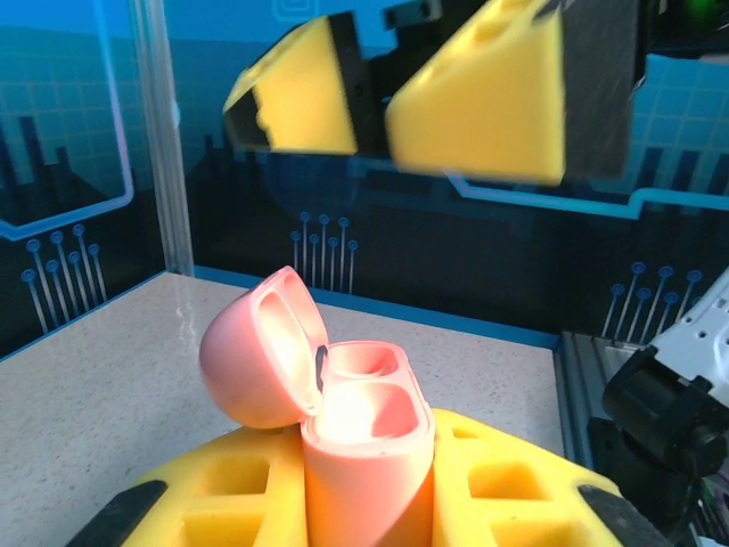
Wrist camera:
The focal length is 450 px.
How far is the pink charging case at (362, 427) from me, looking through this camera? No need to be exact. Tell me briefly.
I'd say 71 millimeters.
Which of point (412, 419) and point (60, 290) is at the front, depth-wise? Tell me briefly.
Point (412, 419), by the look of it.
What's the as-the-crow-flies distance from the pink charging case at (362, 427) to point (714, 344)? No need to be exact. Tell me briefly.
approx 392 millimeters
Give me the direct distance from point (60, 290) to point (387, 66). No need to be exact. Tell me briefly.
684 millimeters
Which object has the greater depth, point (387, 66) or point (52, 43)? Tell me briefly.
Point (52, 43), by depth.
